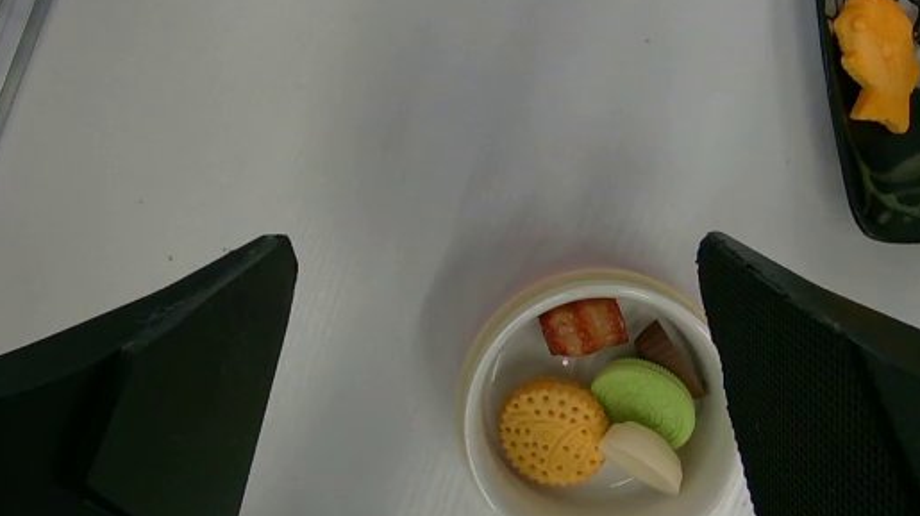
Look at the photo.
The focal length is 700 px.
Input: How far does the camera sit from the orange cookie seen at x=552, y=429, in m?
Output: It's roughly 0.287 m from the lens.
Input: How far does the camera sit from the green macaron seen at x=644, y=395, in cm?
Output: Somewhere near 28.0 cm.
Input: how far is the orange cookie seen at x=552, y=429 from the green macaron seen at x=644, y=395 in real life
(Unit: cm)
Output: Around 4.0 cm.
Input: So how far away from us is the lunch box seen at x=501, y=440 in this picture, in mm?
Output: Close to 296 mm.
